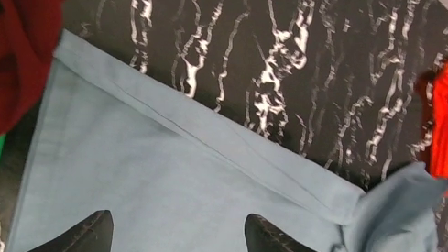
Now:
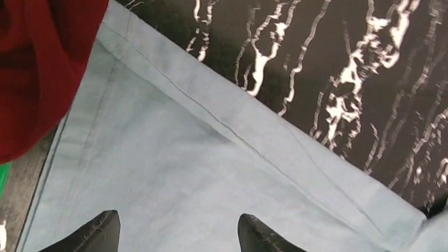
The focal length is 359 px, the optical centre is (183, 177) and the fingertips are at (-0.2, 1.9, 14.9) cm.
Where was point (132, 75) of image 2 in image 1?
[89, 86]
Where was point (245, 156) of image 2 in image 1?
[191, 146]
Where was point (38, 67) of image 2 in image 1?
[17, 65]
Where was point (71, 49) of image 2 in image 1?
[40, 55]
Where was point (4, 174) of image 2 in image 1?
out of view
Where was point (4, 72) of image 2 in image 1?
out of view
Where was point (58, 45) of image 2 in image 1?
[31, 52]
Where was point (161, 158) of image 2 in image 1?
[122, 152]
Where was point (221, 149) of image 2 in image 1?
[170, 142]
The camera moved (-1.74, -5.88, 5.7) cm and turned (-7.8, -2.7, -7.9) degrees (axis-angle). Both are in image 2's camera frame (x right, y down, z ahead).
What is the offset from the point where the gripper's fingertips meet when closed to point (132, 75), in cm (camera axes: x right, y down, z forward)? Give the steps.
Same point in image 1: (89, 86)
Lens distortion: small
With the camera's turn undone = (89, 86) rotated by (7.8, 2.7, 7.9) degrees = (120, 22)
Disparity in y = 22 - 75 = -53 px
Pixels from centre = 22 - 177 = -155 px
Depth = (focal length · move down - pixels from centre · move ahead) / disparity = (359 · (-5.88) - (-155) · 5.7) / (-53) = (-2110.92 - (-883.5)) / (-53) = -1227.42 / (-53) = 23.2 cm
Right of the camera = (x - centre x) · depth / focal length = (132 - 183) · 23.2 / 359 = -3.3 cm
Down from the camera = (y - centre y) · depth / focal length = (75 - 177) · 23.2 / 359 = -6.6 cm
Offset = (right, down, depth) - fingertips = (-3.3, -6.6, 23.2) - (-0.2, 1.9, 14.9) = (-3.1, -8.5, 8.3) cm
Would the fingertips close on that exact spot? no
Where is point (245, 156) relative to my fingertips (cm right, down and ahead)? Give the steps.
Same point in image 1: (191, 146)
Lens distortion: small
With the camera's turn undone = (191, 146) rotated by (7.8, 2.7, 7.9) degrees = (216, 98)
Disparity in y = 98 - 156 = -58 px
Pixels from centre = 98 - 177 = -79 px
Depth = (focal length · move down - pixels from centre · move ahead) / disparity = (359 · (-5.88) - (-79) · 5.7) / (-58) = (-2110.92 - (-450.3)) / (-58) = -1660.62 / (-58) = 28.6 cm
Right of the camera = (x - centre x) · depth / focal length = (245 - 183) · 28.6 / 359 = 4.9 cm
Down from the camera = (y - centre y) · depth / focal length = (156 - 177) · 28.6 / 359 = -1.7 cm
Offset = (right, down, depth) - fingertips = (4.9, -1.7, 28.6) - (-0.2, 1.9, 14.9) = (5.1, -3.6, 13.7) cm
Would the fingertips close on that exact spot? no
